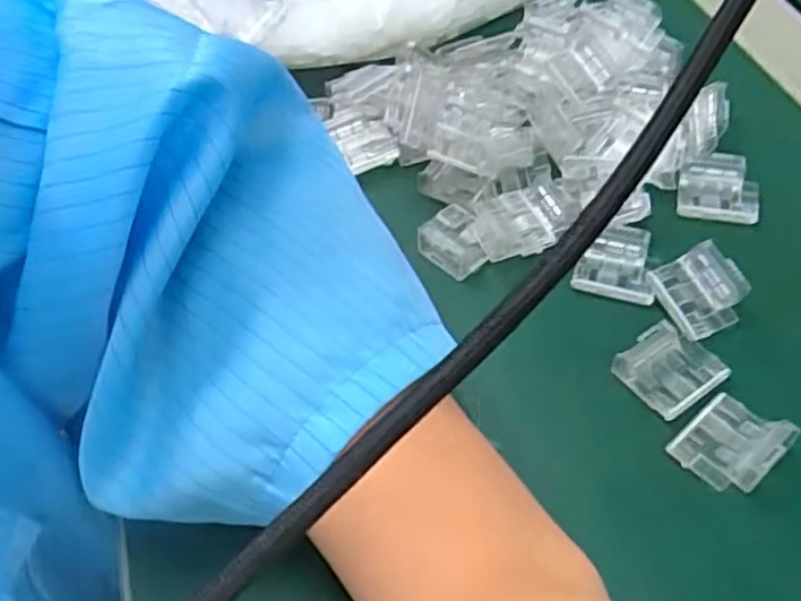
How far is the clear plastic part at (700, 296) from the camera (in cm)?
25.3
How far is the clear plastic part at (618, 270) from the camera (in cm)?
26.5
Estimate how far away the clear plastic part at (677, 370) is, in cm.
23.8
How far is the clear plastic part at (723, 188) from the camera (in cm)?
28.2
